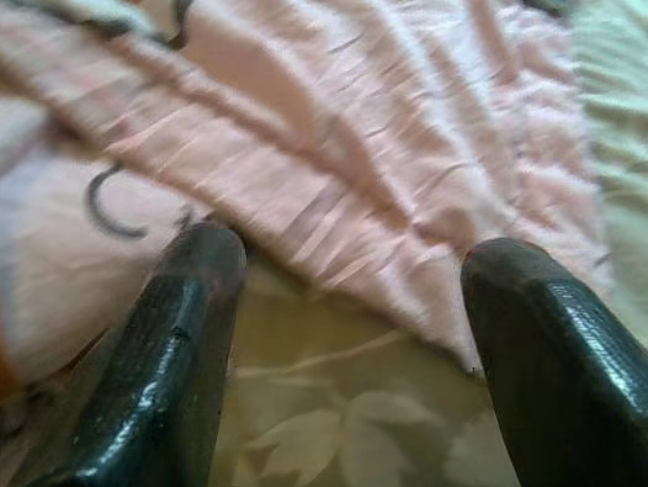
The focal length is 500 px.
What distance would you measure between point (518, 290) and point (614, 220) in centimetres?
24.4

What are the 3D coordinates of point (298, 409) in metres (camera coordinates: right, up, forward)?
(-0.013, -0.080, 0.241)

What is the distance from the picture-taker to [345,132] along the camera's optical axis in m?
0.26

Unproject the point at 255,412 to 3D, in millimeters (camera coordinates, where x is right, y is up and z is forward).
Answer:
(-33, -81, 241)

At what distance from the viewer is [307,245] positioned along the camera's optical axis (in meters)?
0.24

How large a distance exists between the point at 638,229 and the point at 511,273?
24.1 cm

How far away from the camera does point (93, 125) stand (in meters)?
0.23

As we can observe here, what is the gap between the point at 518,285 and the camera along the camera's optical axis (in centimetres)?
7.8

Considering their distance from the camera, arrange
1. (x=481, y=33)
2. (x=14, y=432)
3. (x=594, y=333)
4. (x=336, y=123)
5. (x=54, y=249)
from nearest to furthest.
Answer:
(x=594, y=333)
(x=54, y=249)
(x=14, y=432)
(x=336, y=123)
(x=481, y=33)

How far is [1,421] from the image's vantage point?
21.0cm

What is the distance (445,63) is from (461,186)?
0.320ft

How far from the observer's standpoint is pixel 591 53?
376mm

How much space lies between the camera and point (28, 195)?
194 mm

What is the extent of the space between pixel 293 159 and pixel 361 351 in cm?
10.1

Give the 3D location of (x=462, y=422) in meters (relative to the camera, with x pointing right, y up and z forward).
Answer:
(0.066, -0.085, 0.238)

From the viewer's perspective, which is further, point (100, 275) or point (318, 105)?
point (318, 105)

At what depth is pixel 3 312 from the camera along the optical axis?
0.17 meters

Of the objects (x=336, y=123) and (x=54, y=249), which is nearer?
(x=54, y=249)

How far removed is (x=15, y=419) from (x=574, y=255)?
10.62 inches

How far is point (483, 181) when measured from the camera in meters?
0.27

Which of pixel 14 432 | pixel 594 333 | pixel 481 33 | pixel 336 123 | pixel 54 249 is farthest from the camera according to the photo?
pixel 481 33

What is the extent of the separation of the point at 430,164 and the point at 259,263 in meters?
0.10

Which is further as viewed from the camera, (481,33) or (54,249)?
(481,33)
